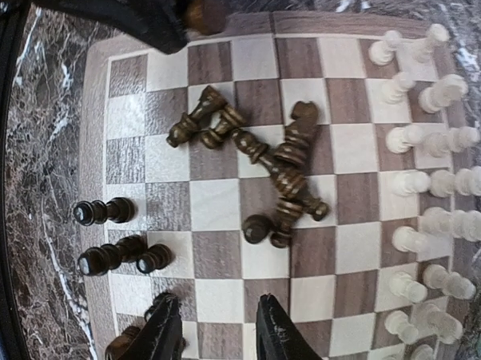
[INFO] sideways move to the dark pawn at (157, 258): 1.4 inches left
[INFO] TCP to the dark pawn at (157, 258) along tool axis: 2.0 inches
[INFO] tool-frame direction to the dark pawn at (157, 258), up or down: down
